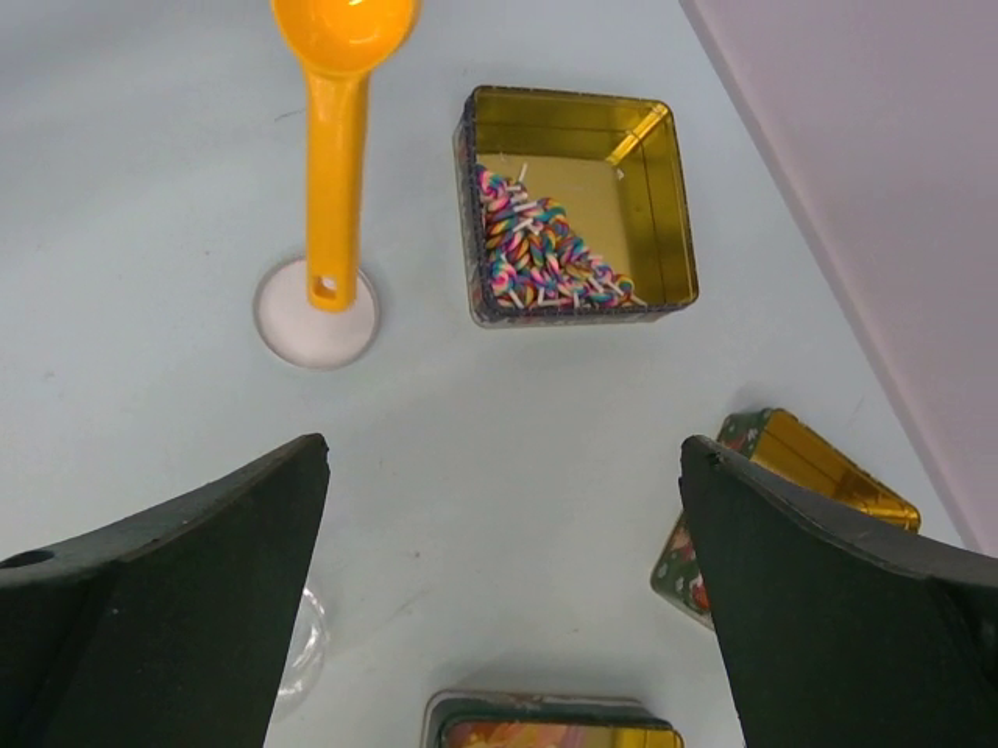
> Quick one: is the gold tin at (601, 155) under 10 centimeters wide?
no
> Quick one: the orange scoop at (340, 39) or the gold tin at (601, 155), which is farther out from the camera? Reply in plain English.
Between the orange scoop at (340, 39) and the gold tin at (601, 155), the one that lies farther from the camera is the gold tin.
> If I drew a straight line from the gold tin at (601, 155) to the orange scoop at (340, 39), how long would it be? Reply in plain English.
From the gold tin at (601, 155) to the orange scoop at (340, 39) it is 32.9 centimeters.
